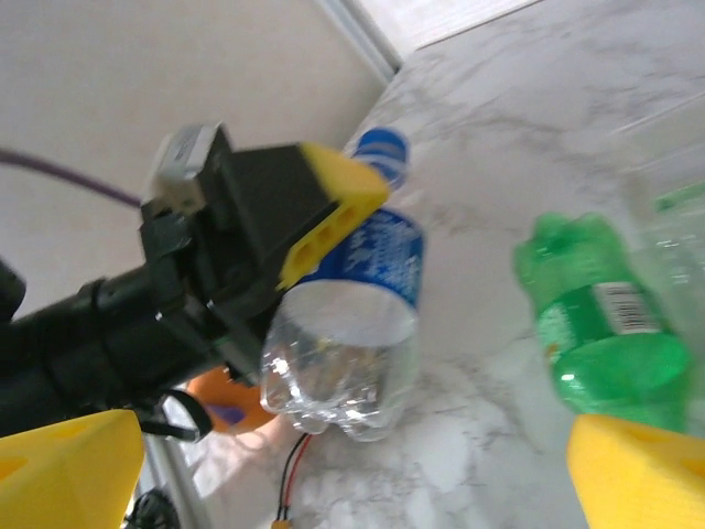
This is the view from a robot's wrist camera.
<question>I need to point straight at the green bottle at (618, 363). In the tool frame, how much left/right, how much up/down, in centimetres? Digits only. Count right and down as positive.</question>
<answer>11.7, 4.6</answer>
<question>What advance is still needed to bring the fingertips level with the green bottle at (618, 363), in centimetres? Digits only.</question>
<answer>8.8</answer>
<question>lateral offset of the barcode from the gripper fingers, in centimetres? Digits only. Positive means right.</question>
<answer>12.5</answer>
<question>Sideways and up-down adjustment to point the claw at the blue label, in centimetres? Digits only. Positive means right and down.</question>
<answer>1.0, -0.4</answer>
